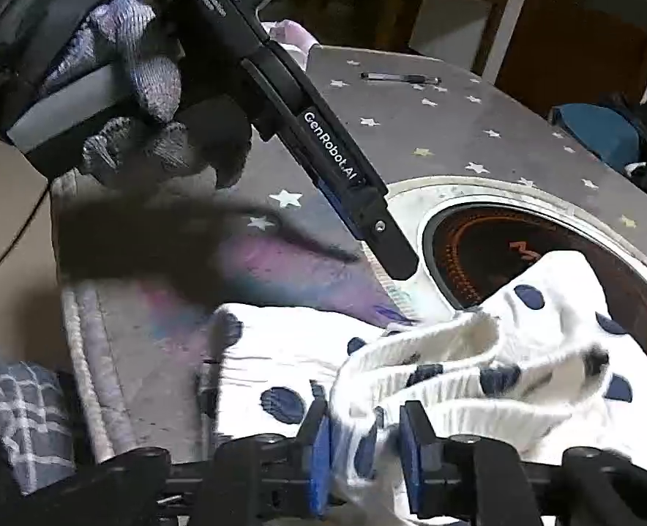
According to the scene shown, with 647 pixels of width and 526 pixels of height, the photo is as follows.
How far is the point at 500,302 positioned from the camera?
1.033 ft

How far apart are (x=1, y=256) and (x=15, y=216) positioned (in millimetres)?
226

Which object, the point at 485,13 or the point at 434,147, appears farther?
the point at 485,13

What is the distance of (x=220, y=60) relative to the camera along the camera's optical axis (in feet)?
0.828

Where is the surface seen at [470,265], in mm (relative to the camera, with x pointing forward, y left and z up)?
(425, -117, -2)

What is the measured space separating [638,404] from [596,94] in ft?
8.679

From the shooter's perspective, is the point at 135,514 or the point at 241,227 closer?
the point at 135,514

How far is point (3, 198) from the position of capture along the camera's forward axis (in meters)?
1.703

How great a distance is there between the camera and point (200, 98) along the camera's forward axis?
0.277 meters

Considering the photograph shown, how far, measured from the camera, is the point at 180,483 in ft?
0.289

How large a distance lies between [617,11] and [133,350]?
283.7cm

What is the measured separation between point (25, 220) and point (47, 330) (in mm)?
541

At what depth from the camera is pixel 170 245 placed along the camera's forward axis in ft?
1.177

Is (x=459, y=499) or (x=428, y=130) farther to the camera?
(x=428, y=130)

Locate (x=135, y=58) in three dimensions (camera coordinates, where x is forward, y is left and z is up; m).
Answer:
(0.247, 0.095, 0.102)

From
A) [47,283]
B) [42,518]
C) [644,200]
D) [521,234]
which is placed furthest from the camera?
[47,283]

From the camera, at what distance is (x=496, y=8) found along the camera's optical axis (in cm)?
280.8

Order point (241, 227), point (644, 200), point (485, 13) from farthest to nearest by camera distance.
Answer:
1. point (485, 13)
2. point (644, 200)
3. point (241, 227)

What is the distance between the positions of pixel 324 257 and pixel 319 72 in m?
0.452

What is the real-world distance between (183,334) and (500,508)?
250mm

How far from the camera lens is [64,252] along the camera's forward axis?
1.077 ft

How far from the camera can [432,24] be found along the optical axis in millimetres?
3297

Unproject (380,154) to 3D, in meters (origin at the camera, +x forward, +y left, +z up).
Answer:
(0.550, -0.058, 0.112)
